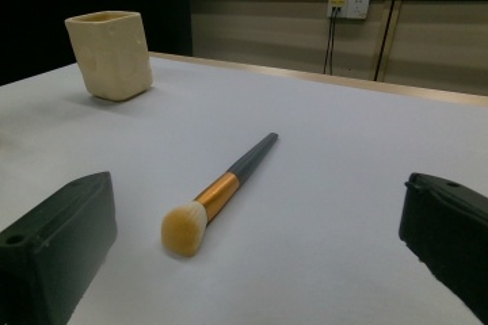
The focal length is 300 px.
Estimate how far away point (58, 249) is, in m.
0.06
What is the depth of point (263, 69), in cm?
57.0
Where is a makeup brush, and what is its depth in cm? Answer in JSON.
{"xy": [187, 220], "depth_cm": 19.2}
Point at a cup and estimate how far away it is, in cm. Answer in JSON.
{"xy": [105, 31], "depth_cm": 36.9}
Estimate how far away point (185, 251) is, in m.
0.20
